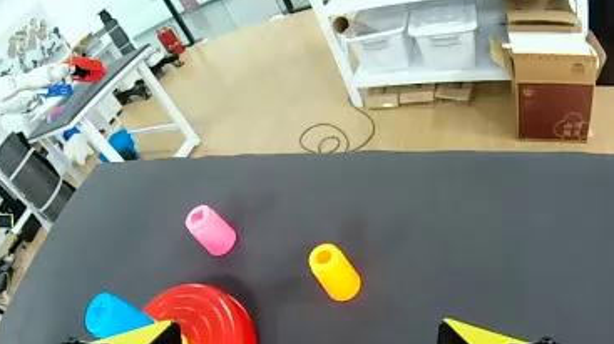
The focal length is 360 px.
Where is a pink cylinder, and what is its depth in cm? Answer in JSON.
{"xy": [209, 229], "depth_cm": 39.0}
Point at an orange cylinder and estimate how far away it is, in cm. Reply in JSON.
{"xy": [328, 263], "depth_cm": 29.0}
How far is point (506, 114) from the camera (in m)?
1.41
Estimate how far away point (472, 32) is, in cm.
131.6
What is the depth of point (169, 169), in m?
0.59
